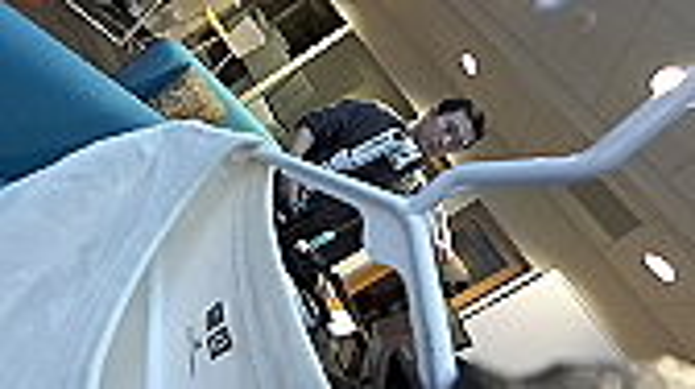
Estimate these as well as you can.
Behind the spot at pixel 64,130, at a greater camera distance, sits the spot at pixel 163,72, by 78 cm.
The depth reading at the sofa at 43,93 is 79 cm.
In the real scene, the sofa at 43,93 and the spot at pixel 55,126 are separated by 9 cm, point to point.
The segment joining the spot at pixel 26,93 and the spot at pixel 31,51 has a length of 9 cm.
